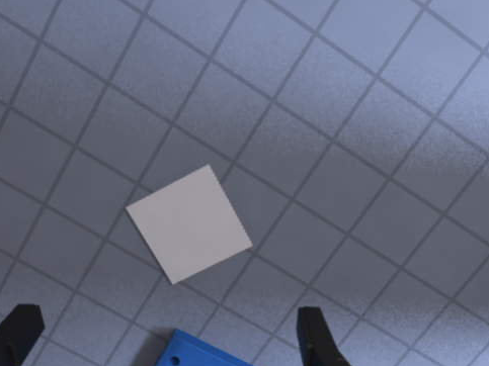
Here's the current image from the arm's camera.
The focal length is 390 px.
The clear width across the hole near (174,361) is 7 millimetres.
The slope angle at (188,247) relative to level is 0°.
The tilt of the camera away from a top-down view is 11°.
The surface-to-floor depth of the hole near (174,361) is 6 millimetres.
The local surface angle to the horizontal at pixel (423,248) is 0°.
